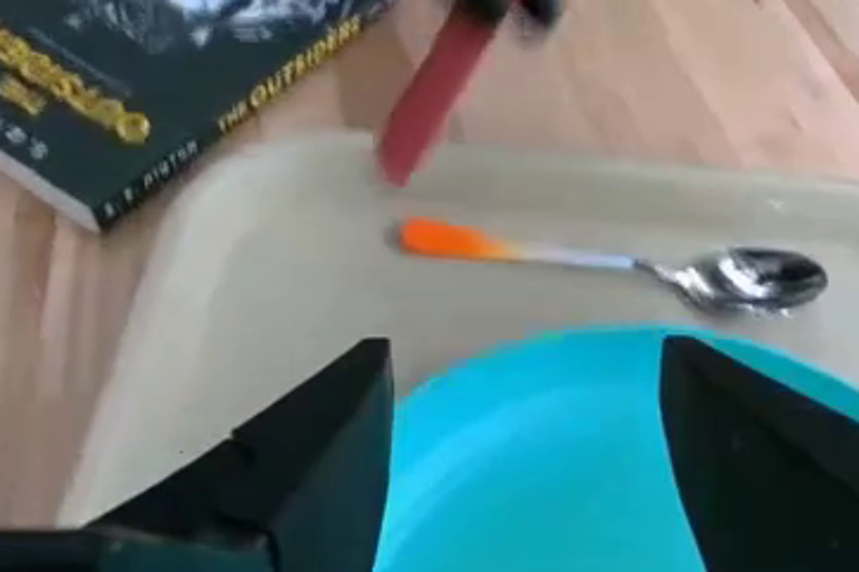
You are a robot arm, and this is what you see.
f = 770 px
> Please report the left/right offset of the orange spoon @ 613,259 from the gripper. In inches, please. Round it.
About 2 inches to the right.
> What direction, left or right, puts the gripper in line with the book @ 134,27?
Left for the book @ 134,27.
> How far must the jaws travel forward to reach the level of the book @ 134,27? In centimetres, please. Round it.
27 centimetres or so.
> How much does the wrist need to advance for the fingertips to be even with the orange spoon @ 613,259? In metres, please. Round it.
0.20 metres ahead.
